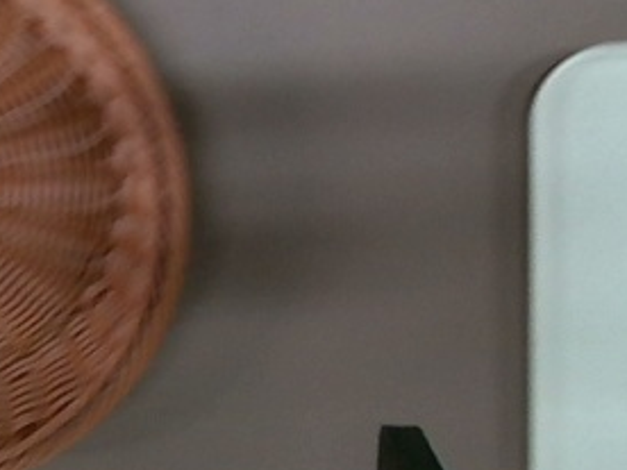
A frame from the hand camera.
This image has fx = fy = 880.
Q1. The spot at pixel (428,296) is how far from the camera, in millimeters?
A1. 467 mm

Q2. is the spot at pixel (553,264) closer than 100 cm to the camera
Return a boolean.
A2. true

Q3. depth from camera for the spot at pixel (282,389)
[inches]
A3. 18.9 in

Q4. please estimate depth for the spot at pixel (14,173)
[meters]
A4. 0.418 m

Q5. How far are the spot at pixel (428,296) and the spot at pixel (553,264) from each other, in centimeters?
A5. 6.3 cm

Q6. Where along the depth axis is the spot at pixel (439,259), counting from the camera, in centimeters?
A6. 46.1 cm

